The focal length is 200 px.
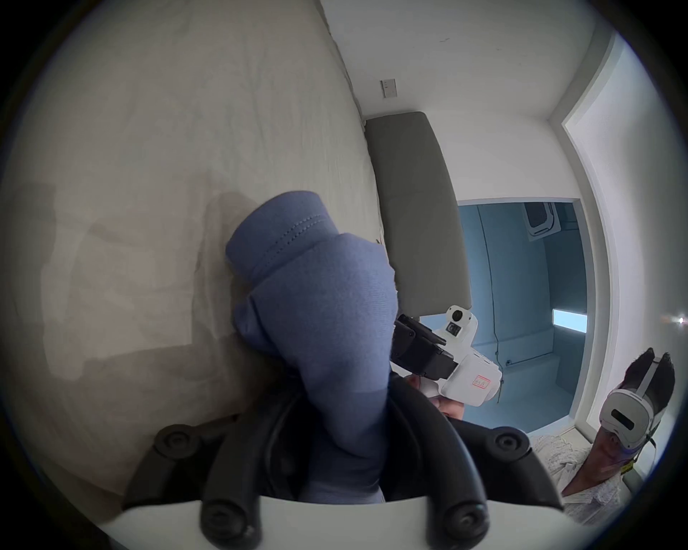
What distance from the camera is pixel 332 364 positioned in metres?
0.067

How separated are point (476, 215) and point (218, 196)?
242.35 inches

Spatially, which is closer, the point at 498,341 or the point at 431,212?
the point at 431,212

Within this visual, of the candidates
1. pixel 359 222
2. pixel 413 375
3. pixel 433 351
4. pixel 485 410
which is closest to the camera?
pixel 433 351

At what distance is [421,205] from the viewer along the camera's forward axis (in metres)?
1.134

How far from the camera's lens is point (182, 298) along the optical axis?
0.183ft

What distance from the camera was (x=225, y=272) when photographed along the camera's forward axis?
0.078 m

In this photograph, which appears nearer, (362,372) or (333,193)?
(362,372)

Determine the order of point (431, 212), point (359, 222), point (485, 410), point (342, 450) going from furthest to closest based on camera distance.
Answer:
point (485, 410), point (431, 212), point (359, 222), point (342, 450)

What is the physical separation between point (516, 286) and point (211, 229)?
19.546 ft

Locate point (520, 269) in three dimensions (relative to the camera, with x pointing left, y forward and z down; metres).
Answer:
(-4.590, 3.985, -0.151)

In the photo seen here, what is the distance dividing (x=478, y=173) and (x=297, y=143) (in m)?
1.489

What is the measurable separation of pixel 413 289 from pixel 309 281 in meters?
1.140

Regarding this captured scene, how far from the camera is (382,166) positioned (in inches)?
48.02

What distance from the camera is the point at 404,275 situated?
45.27 inches

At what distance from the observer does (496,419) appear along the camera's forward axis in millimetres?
3384

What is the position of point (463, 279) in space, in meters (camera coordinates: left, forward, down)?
(-0.687, 1.043, 0.020)

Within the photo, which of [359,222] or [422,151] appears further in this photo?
[422,151]

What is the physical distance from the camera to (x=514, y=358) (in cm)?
368.5

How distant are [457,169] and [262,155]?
4.889 feet

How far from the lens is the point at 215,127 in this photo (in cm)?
6.8

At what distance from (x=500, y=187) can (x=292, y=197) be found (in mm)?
1588

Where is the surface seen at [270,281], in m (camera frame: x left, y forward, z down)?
(0.026, 0.070, 0.002)
